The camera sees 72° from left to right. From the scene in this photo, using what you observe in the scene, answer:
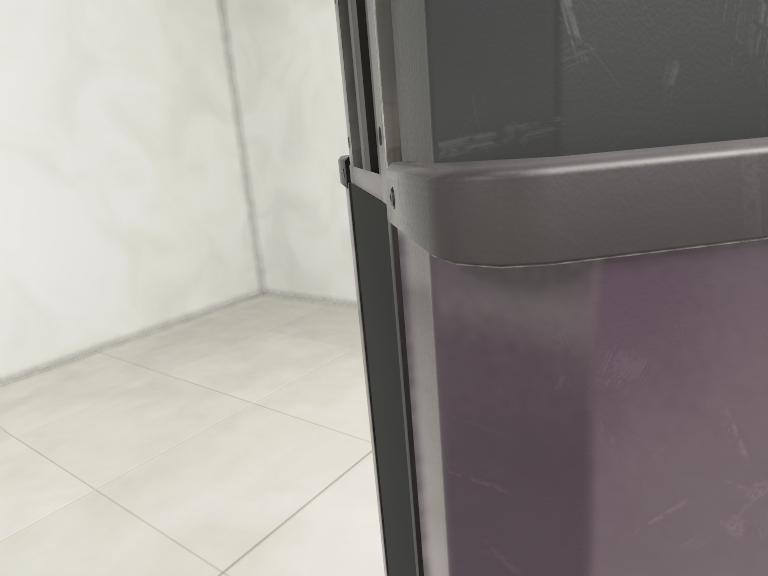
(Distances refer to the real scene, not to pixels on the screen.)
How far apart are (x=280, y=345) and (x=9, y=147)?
1.499 m

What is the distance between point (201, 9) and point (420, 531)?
11.552ft

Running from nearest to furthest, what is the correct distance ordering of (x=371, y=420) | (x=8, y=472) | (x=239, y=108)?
1. (x=371, y=420)
2. (x=8, y=472)
3. (x=239, y=108)

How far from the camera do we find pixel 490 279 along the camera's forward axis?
0.098 m

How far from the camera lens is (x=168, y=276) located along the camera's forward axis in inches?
120.09

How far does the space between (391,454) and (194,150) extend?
3221mm

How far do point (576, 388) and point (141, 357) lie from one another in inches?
110.31

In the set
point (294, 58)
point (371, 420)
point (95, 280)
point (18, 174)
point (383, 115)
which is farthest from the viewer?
point (294, 58)

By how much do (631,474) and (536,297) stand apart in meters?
0.038

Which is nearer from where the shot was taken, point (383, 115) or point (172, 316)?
point (383, 115)

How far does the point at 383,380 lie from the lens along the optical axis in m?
0.216

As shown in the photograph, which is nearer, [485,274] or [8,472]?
[485,274]

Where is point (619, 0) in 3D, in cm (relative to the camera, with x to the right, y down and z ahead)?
(4.0, -4.9, 9.0)

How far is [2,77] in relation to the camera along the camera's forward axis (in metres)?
2.322

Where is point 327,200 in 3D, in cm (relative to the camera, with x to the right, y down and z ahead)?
(-32.8, -50.8, 306.9)

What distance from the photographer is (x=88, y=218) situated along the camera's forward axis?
2666 mm

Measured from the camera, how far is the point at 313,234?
3206 mm

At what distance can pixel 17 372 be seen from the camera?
97.41 inches

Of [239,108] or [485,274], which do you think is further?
[239,108]

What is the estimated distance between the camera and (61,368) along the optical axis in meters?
2.538

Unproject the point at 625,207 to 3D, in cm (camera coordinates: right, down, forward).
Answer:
(3.8, -1.3, 8.3)

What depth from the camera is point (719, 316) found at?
9.3 cm

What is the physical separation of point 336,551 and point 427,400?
1268mm
